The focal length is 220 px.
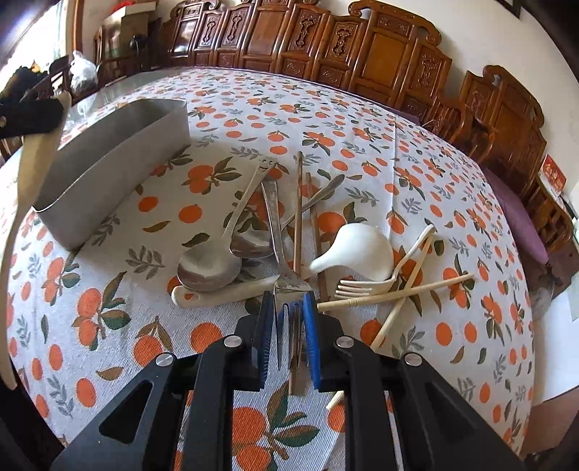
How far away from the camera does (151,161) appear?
0.190 meters

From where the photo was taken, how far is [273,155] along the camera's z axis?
245 mm

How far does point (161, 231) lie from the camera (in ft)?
0.529

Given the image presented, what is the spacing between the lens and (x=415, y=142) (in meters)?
0.378

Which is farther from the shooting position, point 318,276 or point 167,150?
point 167,150

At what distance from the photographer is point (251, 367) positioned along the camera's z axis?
7.0 centimetres

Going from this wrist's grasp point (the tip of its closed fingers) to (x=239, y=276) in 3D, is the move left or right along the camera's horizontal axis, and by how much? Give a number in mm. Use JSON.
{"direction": "left", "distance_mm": 35}

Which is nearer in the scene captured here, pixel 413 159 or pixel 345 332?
pixel 345 332

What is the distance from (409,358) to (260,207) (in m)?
0.162

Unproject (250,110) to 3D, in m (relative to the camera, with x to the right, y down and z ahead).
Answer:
(-0.064, -0.228, 0.326)

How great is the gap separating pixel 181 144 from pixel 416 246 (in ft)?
0.914

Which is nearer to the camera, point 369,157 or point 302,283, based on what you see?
point 302,283

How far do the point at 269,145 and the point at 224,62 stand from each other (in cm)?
139.8

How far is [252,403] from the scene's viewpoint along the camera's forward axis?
0.103 m

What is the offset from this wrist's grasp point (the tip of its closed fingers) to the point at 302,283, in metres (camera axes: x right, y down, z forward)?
(0.008, -0.011, 0.012)

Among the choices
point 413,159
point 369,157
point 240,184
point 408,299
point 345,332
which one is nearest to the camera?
point 345,332

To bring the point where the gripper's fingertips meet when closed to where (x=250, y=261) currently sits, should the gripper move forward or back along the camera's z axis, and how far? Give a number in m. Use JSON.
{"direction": "forward", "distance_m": 0.029}

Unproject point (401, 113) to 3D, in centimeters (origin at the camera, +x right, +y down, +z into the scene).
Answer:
(56.7, -66.1, 87.5)

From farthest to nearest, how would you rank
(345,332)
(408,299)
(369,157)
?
1. (369,157)
2. (408,299)
3. (345,332)

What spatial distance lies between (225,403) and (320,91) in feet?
2.024

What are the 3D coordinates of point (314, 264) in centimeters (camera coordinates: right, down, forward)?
(1.8, 1.4, 15.4)

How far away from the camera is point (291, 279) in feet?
0.469

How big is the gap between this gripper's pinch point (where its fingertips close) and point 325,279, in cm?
4.1

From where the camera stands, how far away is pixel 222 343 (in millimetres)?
75

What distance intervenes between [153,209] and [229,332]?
0.424 feet

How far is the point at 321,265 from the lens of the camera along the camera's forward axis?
0.498ft

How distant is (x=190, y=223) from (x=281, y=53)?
133.2 centimetres
